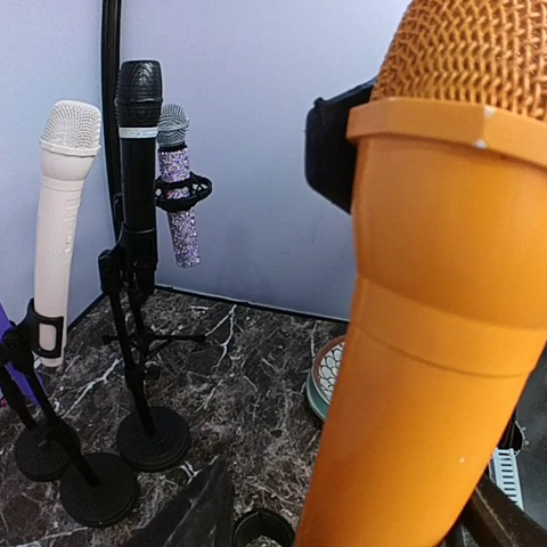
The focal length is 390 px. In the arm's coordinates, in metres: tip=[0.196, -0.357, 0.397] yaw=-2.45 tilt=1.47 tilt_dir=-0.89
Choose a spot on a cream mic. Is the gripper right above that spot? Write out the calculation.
Cream mic: pixel (59, 228)
Spot straight below the gripper: (338, 482)
Error right in the image ≈ -0.206 m
Error up in the image ≈ 0.179 m
Image right, in the arm's axes = (cos(yaw), sin(yaw)) = (cos(-2.45), sin(-2.45)) = (-0.770, -0.638)
Image up, in the arm's axes = (-sin(yaw), cos(yaw)) = (0.638, -0.770)
Move = error right · image right + error up · image up = -0.206 · (-0.770, -0.638) + 0.179 · (0.638, -0.770) = (0.273, -0.006) m
New position = tip + move = (0.196, -0.357) + (0.273, -0.006) = (0.469, -0.363) m
Distance to move = √(0.273² + (-0.006)²) = 0.273 m
Lined up (within 0.02 m)? 0.273 ≥ 0.02, so no
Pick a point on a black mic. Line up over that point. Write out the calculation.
Black mic: pixel (139, 149)
Spot straight below the gripper: (338, 482)
Error right in the image ≈ -0.176 m
Error up in the image ≈ 0.273 m
Image right, in the arm's axes = (cos(yaw), sin(yaw)) = (cos(-2.45), sin(-2.45)) = (-0.770, -0.638)
Image up, in the arm's axes = (-sin(yaw), cos(yaw)) = (0.638, -0.770)
Move = error right · image right + error up · image up = -0.176 · (-0.770, -0.638) + 0.273 · (0.638, -0.770) = (0.310, -0.098) m
New position = tip + move = (0.196, -0.357) + (0.310, -0.098) = (0.506, -0.455) m
Distance to move = √(0.310² + (-0.098)²) = 0.325 m
Lined up before the move (within 0.02 m)? 0.325 ≥ 0.02, so no
